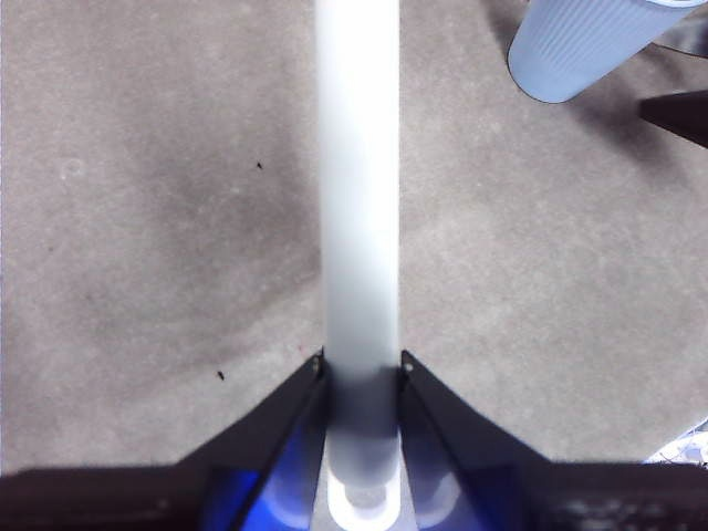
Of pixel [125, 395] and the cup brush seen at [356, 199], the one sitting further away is pixel [125, 395].
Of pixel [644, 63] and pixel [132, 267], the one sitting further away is pixel [644, 63].
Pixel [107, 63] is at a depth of 12 inches.
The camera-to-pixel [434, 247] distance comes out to 12 inches.
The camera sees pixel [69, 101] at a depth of 11 inches.
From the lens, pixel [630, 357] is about 12 inches away.
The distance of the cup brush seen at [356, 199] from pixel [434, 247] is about 8 inches.
